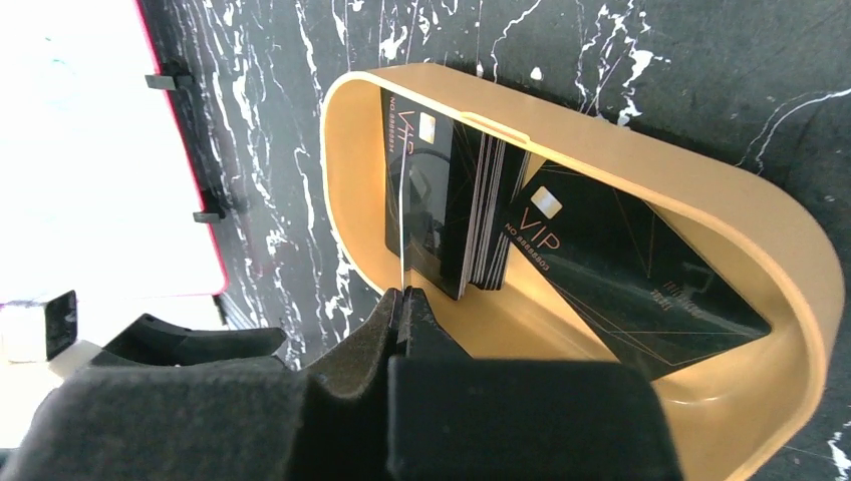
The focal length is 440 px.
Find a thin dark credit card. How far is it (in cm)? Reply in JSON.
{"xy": [665, 313], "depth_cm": 14.6}
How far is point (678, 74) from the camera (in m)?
0.123
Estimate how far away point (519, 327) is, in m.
0.195
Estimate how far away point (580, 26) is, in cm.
13.8
